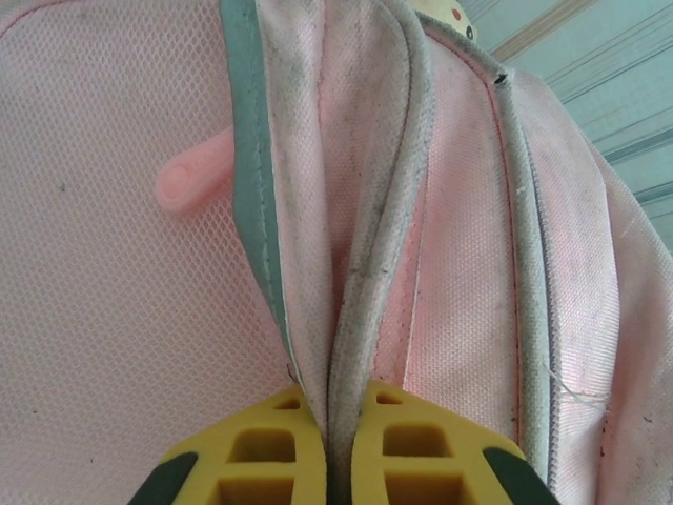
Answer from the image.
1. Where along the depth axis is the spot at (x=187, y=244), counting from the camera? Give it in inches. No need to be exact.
4
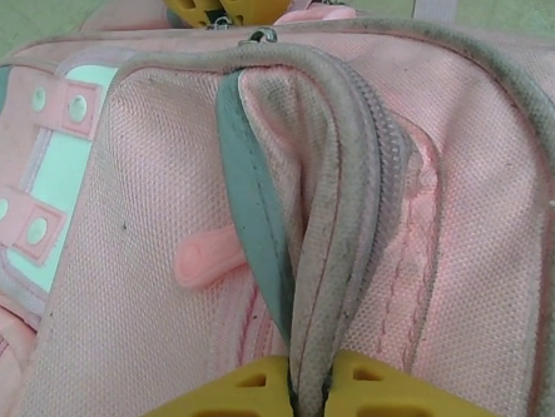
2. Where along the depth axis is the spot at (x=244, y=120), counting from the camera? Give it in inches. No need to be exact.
4
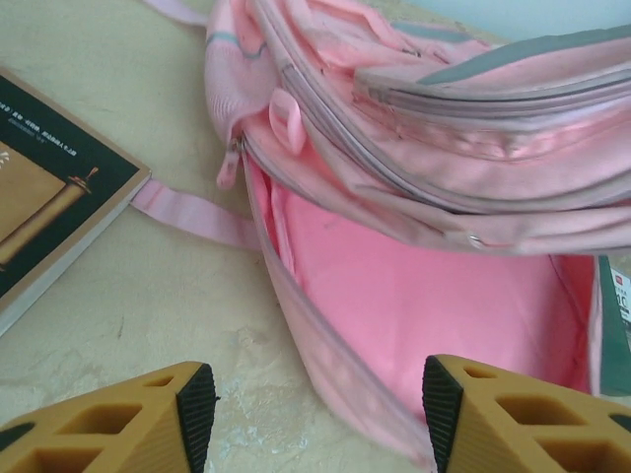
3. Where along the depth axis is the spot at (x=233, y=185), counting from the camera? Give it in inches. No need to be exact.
12
